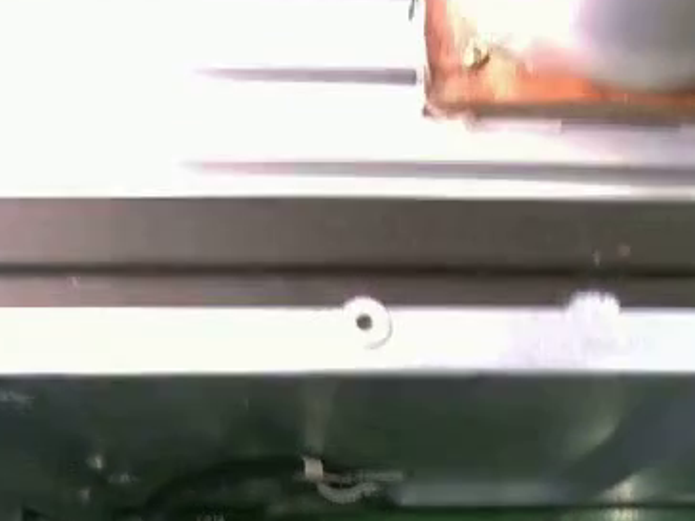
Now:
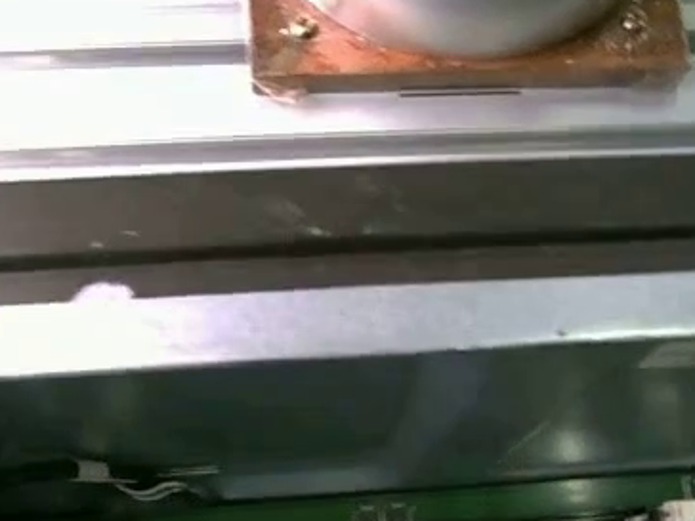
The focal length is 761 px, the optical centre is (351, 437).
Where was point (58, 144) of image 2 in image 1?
[236, 155]
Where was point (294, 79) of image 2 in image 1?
[464, 104]
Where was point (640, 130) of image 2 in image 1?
out of view
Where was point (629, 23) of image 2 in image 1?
out of view
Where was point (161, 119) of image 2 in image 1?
[334, 136]
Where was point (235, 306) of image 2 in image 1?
out of view
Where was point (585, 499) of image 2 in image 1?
out of view
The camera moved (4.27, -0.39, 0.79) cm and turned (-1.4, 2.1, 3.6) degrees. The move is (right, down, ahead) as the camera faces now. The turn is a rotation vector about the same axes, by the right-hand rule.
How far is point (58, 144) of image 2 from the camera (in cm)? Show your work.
Match in image 1: (236, 155)
Lens distortion: small
Corrected for the turn = (236, 155) rotated by (1.4, -2.1, -3.6) degrees = (188, 141)
Shift in x = 188 - 58 = 130 px
Pixels from centre = 188 - 351 = -163 px
Depth = (focal length * move right - pixels from centre * move ahead) / shift = (761 * 4.27 - (-163) * 0.79) / 130 = (3249.47 - (-128.77)) / 130 = 3378.24 / 130 = 26.0 cm
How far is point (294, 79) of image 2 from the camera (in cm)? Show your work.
Match in image 1: (464, 104)
Lens distortion: small
Corrected for the turn = (464, 104) rotated by (1.4, -2.1, -3.6) degrees = (415, 77)
Shift in x = 415 - 294 = 121 px
Pixels from centre = 415 - 351 = 64 px
Depth = (focal length * move right - pixels from centre * move ahead) / shift = (761 * 4.27 - 64 * 0.79) / 121 = (3249.47 - 50.56) / 121 = 3198.91 / 121 = 26.4 cm
